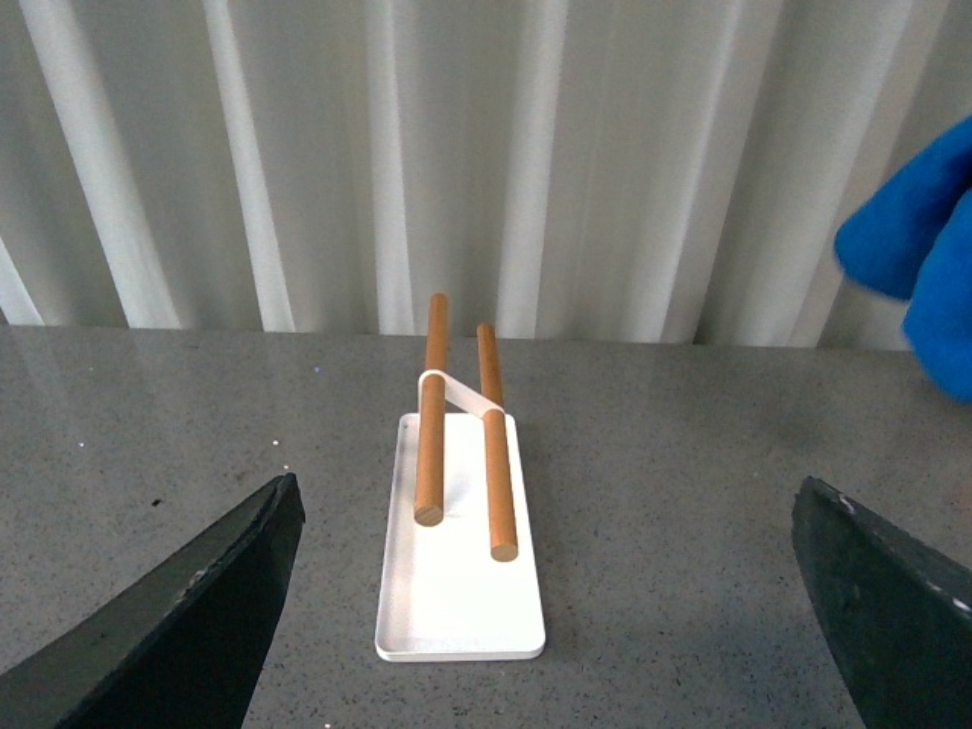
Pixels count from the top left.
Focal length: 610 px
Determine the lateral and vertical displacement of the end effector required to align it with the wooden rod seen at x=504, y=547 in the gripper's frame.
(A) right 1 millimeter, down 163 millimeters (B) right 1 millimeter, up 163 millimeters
A
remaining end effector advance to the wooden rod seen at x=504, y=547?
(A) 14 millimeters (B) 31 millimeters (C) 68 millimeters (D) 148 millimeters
D
